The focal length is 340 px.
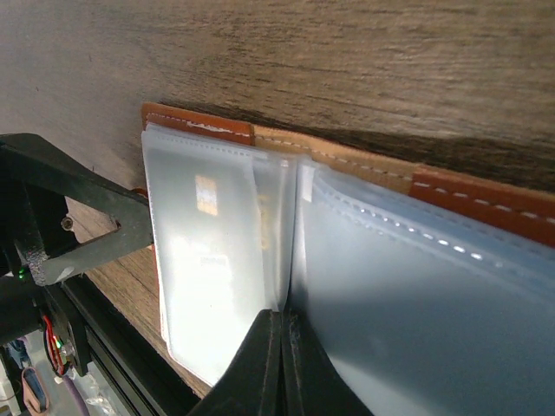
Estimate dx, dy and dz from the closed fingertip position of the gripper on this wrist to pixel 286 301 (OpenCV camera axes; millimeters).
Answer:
(1, -10, -5)

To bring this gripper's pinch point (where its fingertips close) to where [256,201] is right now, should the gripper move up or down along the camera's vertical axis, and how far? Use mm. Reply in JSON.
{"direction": "up", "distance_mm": 36}

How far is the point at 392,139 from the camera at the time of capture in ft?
0.215

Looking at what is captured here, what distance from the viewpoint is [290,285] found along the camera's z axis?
0.291 feet

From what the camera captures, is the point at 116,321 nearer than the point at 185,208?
No

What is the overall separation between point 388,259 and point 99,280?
212mm

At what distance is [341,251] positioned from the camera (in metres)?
0.074

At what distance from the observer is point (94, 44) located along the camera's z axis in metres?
0.138

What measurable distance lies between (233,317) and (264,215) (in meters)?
0.041

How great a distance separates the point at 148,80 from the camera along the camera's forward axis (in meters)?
0.118

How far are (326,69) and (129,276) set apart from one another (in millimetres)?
157

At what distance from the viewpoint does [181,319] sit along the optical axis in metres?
0.131

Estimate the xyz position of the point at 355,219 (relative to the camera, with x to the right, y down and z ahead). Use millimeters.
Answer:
(16, 2, 69)

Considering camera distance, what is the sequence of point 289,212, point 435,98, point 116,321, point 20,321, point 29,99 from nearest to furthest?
point 435,98 → point 289,212 → point 29,99 → point 116,321 → point 20,321

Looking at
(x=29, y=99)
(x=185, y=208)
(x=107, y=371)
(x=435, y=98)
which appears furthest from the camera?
(x=107, y=371)

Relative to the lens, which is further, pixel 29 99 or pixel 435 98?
pixel 29 99

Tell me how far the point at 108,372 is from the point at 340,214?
282 millimetres

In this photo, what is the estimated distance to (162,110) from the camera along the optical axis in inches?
4.37

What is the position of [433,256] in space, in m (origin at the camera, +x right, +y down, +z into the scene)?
(0.028, 0.009, 0.061)

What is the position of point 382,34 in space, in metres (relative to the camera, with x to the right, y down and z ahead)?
(0.020, -0.032, 0.062)

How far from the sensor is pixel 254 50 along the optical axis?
8.3cm

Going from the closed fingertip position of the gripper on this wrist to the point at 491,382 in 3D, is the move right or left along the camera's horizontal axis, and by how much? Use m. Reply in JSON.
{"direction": "right", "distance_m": 0.037}

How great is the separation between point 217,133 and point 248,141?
0.013m

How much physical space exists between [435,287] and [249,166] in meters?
0.050

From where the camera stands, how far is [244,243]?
0.310 feet

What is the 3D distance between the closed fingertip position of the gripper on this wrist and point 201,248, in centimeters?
3.6
